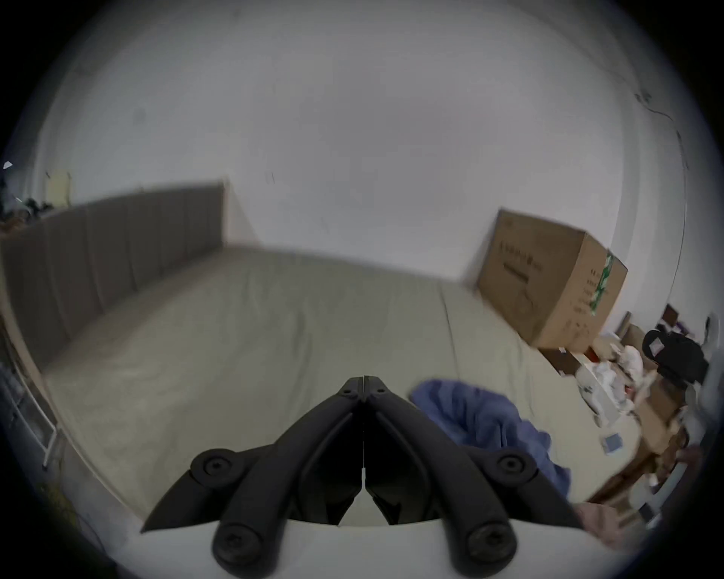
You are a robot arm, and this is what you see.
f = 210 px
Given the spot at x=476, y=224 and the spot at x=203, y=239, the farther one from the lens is the spot at x=476, y=224.
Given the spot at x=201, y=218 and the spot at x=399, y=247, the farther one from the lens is the spot at x=399, y=247.
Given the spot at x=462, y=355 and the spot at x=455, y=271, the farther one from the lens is the spot at x=455, y=271.
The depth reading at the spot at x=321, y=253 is 1115 millimeters.
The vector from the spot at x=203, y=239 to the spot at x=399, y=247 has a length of 1002 millimeters.
